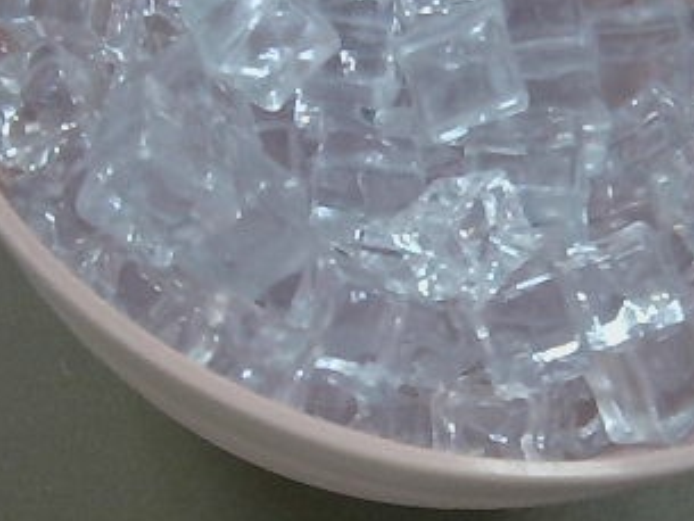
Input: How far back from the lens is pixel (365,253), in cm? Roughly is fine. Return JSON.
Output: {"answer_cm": 21}
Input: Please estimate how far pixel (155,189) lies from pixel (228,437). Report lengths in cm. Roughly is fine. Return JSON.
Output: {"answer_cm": 5}
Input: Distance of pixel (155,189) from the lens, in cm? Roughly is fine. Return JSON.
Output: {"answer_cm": 19}
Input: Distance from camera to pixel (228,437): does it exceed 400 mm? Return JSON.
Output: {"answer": false}
